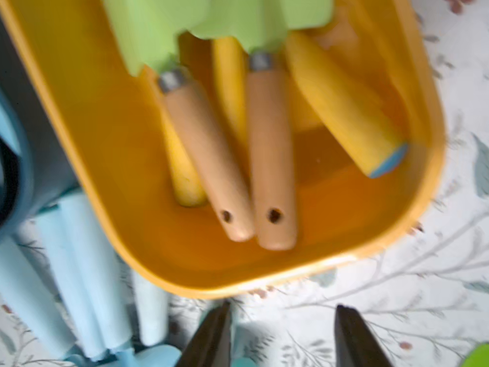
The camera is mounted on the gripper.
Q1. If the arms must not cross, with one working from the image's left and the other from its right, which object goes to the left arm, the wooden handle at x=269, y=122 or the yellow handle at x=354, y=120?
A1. the wooden handle

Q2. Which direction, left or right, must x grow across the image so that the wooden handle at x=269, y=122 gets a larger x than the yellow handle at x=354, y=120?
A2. left

